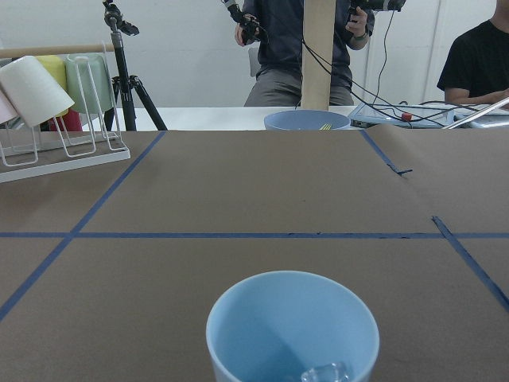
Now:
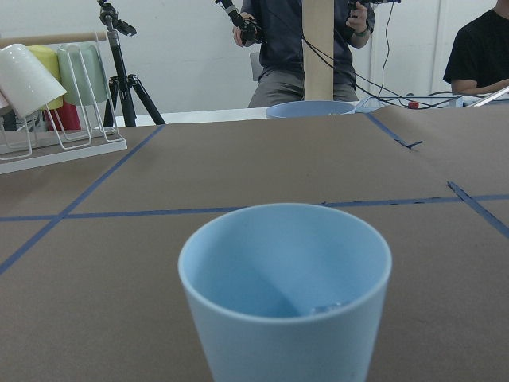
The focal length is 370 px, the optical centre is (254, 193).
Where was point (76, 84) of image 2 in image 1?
[83, 95]
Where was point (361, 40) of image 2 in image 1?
[359, 43]
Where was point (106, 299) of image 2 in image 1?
[122, 327]
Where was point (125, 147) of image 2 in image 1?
[128, 157]
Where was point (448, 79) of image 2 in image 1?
[441, 87]
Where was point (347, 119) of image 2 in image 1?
[342, 137]
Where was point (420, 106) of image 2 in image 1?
[413, 118]
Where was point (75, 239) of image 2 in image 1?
[89, 261]
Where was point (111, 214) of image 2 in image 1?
[120, 234]
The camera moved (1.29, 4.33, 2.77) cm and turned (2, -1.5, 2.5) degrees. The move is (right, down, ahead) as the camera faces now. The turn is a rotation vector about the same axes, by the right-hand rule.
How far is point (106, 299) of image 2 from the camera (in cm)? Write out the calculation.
Same point in image 1: (122, 327)
Lens distortion: small
Corrected for the turn = (122, 327) rotated by (-2, 1.5, -2.5) degrees = (137, 346)
Disparity in y = 346 − 299 = 47 px
Pixels from centre = 346 − 193 = 153 px
Depth = (focal length × move down − pixels from centre × move ahead) / disparity = (370 × 4.33 − 153 × 2.77) / 47 = (1602.1 − 423.81) / 47 = 1178.29 / 47 = 25.1 cm
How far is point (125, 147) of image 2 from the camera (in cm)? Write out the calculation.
Same point in image 1: (128, 157)
Lens distortion: small
Corrected for the turn = (128, 157) rotated by (-2, 1.5, -2.5) degrees = (138, 175)
Disparity in y = 175 − 147 = 28 px
Pixels from centre = 175 − 193 = -18 px
Depth = (focal length × move down − pixels from centre × move ahead) / disparity = (370 × 4.33 − (-18) × 2.77) / 28 = (1602.1 − (-49.86)) / 28 = 1651.96 / 28 = 59.0 cm
